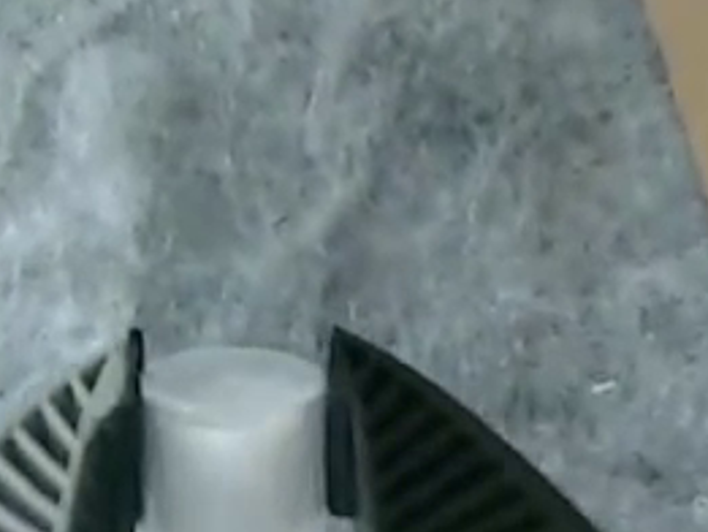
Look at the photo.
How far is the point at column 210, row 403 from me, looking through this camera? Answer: 4.9 inches
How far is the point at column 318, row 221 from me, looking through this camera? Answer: 6.3 inches
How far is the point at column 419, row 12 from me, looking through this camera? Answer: 6.3 inches
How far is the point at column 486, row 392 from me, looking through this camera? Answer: 6.4 inches
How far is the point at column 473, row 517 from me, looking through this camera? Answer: 4.2 inches
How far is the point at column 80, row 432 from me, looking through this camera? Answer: 4.5 inches
